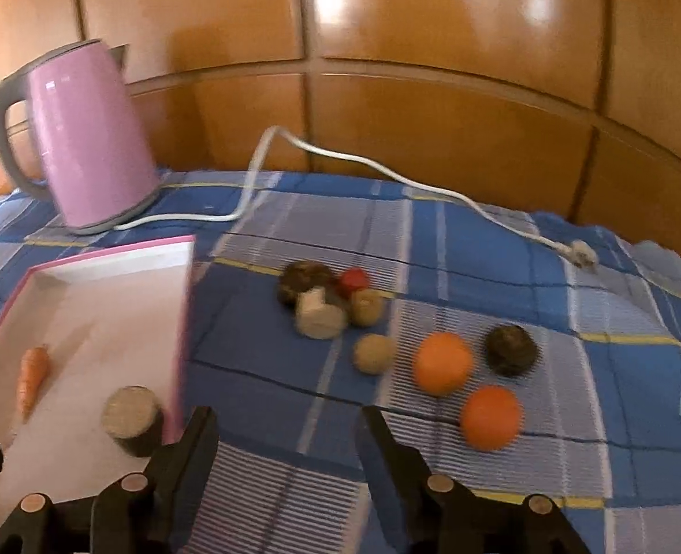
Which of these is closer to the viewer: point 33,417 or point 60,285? Point 33,417
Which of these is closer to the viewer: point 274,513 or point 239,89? Point 274,513
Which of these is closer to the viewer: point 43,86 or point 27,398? Point 27,398
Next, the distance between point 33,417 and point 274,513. About 0.184 m
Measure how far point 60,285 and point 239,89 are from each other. About 0.339 m
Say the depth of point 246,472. About 0.166 m
